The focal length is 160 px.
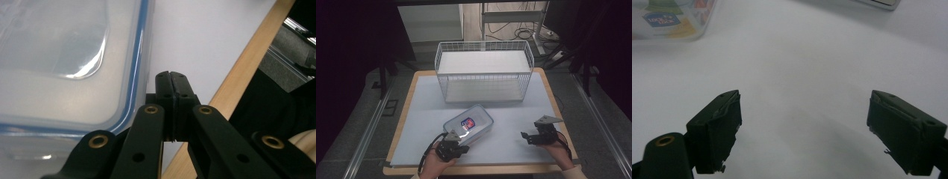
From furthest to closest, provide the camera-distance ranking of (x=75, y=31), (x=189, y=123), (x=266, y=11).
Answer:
(x=266, y=11) → (x=75, y=31) → (x=189, y=123)

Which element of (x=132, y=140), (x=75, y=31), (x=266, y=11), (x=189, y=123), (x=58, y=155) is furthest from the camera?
(x=266, y=11)

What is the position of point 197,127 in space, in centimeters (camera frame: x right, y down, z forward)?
(1.7, 1.7, 7.2)

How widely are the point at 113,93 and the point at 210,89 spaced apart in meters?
0.102

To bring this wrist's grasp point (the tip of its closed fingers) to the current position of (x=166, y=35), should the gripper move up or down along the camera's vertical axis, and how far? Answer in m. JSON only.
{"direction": "up", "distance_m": 0.055}

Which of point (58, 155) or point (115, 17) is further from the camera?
point (115, 17)

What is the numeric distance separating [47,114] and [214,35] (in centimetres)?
19.4

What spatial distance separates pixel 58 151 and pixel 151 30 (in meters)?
0.140

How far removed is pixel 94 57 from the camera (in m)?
0.155

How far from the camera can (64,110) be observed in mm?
137

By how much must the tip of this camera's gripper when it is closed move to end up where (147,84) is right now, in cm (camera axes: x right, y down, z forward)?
(-1.5, 0.0, 5.2)

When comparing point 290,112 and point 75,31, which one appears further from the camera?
point 290,112

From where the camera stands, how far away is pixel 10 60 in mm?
137

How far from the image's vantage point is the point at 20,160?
106mm

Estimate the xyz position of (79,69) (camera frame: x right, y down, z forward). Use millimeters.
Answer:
(-72, -18, 148)

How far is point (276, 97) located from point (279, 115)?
3.5 cm

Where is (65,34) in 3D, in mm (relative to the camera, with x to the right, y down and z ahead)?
(-89, -52, 153)

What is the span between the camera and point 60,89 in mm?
140

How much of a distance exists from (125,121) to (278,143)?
0.109 meters

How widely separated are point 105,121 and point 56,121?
40mm

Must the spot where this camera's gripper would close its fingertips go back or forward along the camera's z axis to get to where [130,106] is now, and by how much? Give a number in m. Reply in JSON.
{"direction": "forward", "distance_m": 0.038}

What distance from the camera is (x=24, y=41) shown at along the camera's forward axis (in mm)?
144

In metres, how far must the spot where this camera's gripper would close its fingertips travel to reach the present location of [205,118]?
0.043

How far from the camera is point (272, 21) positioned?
0.250 meters

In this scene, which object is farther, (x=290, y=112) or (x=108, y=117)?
(x=290, y=112)

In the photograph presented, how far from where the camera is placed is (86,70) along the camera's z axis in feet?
0.491

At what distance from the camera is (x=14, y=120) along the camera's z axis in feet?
0.413
